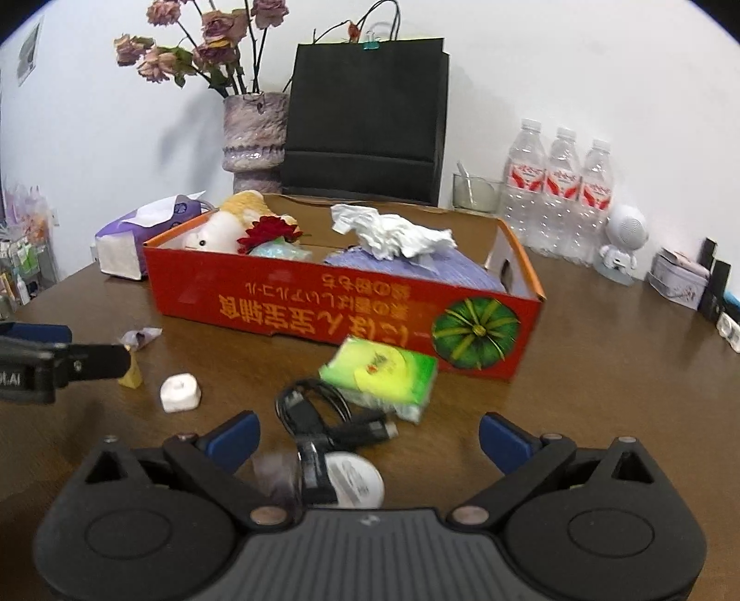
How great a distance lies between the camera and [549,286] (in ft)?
1.345

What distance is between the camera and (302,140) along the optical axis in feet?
1.613

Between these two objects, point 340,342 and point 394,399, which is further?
point 340,342

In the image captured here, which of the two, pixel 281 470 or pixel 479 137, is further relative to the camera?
pixel 479 137

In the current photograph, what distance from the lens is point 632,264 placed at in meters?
0.471

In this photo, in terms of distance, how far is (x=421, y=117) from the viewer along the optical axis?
0.420m

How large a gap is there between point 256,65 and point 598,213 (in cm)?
61.9

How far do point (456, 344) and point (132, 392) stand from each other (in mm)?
236

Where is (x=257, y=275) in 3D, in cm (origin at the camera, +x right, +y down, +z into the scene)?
(-8.2, -4.2, 23.8)

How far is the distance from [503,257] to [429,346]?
17.6 cm

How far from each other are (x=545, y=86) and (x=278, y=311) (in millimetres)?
569

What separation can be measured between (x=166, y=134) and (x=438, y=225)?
77.2 centimetres

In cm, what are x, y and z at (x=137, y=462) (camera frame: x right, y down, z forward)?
(-5.7, 3.1, 6.5)

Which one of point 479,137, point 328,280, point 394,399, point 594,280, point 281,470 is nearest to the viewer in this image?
point 281,470

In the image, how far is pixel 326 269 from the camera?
223mm

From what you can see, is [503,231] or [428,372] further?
[503,231]

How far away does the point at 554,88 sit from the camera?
1.346ft

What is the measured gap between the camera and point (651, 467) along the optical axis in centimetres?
6.1

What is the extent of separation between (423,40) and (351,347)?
1.497 ft

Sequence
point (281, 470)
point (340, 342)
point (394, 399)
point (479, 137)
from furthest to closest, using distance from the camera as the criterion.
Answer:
point (479, 137), point (340, 342), point (394, 399), point (281, 470)

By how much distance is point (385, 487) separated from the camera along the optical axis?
16.6 centimetres

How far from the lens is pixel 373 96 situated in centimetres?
43.0

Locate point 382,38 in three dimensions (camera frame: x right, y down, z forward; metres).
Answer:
(0.020, -0.530, 0.448)
